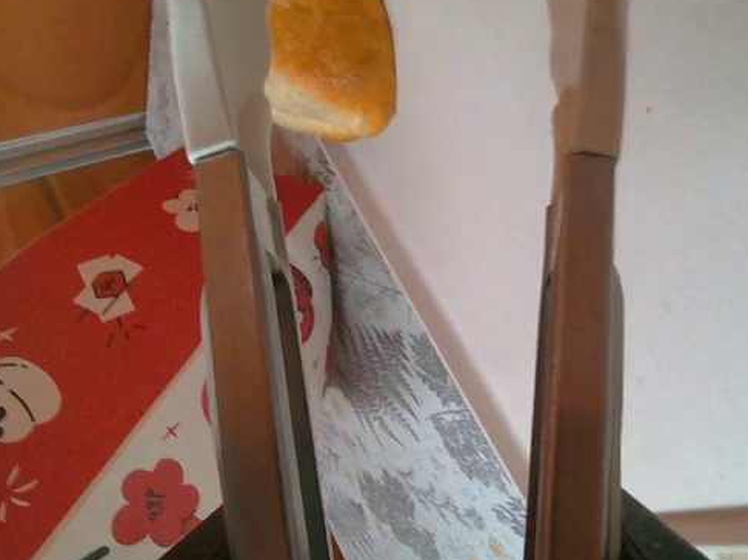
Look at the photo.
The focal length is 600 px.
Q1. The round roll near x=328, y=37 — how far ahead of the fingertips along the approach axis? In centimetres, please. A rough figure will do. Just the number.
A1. 20

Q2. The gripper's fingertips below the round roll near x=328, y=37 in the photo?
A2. yes

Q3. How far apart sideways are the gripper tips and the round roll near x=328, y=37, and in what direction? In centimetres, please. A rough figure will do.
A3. left: 4

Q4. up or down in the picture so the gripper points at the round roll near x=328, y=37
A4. up

